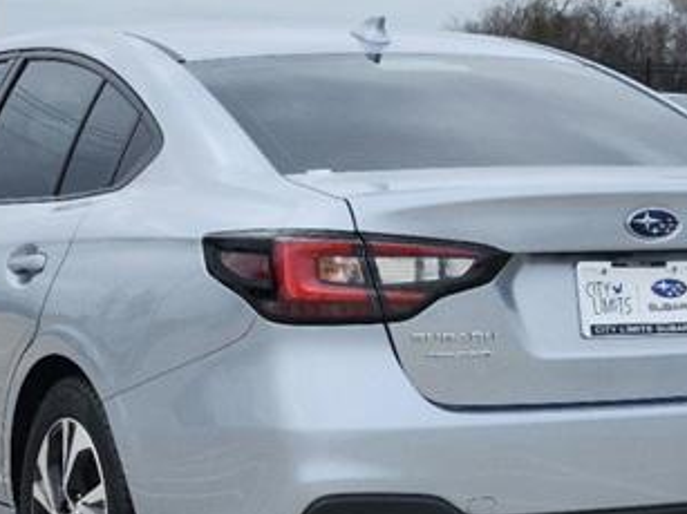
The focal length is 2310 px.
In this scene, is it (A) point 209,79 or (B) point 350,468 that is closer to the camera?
(B) point 350,468

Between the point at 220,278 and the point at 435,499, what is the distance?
2.28 feet

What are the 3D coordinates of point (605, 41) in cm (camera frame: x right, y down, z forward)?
(742, -611, 6554)

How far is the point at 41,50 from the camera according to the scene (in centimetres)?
663

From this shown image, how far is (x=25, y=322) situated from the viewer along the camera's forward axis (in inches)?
233

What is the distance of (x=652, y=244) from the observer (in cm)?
523

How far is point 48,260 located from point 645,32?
6717 cm

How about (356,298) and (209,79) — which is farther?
(209,79)

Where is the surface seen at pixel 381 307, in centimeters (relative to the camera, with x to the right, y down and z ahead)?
(8, 11, 500)

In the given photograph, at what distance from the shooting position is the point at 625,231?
522 cm

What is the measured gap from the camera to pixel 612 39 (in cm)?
6610

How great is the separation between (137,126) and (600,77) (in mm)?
1422

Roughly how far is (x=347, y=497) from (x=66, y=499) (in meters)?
1.10

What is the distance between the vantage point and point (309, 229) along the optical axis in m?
5.01

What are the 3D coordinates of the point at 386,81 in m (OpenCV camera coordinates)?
(0.11, -0.46, 6.05)

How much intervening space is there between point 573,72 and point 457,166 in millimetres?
1066

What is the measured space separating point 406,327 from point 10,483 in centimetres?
156

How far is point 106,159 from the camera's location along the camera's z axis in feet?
19.6

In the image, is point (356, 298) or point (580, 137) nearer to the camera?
point (356, 298)

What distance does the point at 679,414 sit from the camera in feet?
17.0

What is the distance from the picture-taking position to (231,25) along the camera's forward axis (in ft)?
21.5
